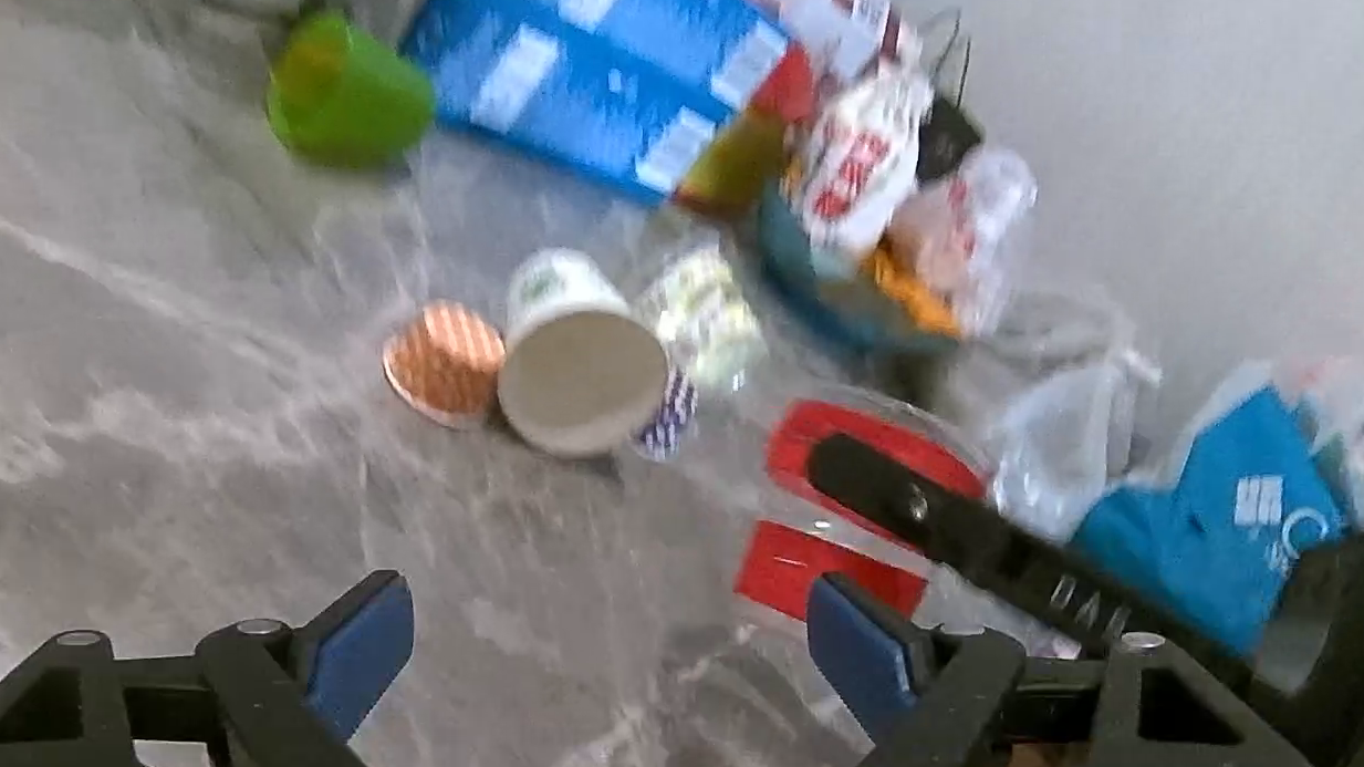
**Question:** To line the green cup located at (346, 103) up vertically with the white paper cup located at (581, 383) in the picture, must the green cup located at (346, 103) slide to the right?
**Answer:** yes

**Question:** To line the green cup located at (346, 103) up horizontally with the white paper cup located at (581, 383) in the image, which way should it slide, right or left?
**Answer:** right

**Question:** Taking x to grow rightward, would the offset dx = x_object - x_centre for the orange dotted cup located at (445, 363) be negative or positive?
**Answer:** negative

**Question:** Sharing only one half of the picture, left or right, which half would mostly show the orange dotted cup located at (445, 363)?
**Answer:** left

